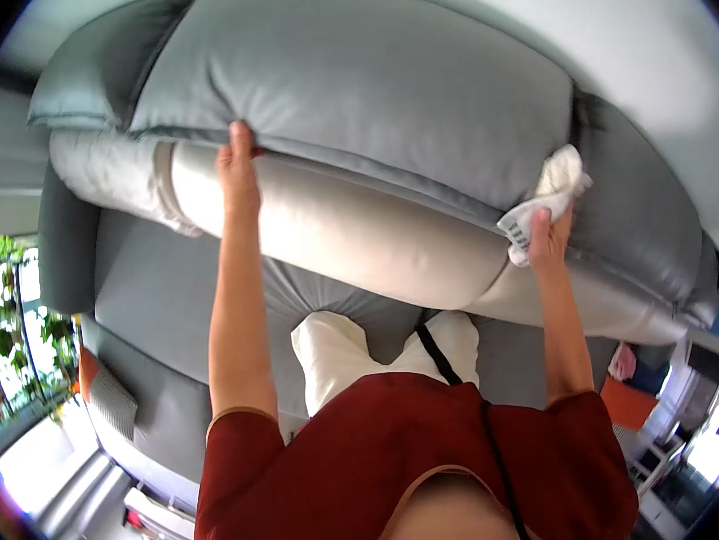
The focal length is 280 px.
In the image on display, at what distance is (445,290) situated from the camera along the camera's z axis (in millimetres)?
500

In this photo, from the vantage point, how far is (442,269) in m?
0.45

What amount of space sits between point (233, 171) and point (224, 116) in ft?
0.22

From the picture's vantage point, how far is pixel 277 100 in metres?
0.24

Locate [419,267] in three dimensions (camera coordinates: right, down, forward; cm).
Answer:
(10.0, -0.4, 45.2)

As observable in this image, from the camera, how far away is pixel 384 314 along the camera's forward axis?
2.478 ft

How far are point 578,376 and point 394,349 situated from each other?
0.56m

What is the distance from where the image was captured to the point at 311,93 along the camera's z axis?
0.22 m

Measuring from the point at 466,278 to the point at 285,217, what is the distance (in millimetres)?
329

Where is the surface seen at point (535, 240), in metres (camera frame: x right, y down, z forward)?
(0.200, -0.032, 0.269)

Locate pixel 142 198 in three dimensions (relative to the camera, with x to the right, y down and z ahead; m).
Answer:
(-0.452, -0.143, 0.431)

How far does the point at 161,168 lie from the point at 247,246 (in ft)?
0.94

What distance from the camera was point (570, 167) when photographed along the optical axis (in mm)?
208

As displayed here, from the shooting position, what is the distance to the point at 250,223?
12.42 inches

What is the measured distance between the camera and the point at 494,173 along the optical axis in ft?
0.81

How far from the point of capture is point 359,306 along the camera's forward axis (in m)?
0.77

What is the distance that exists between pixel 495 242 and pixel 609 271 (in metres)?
0.23
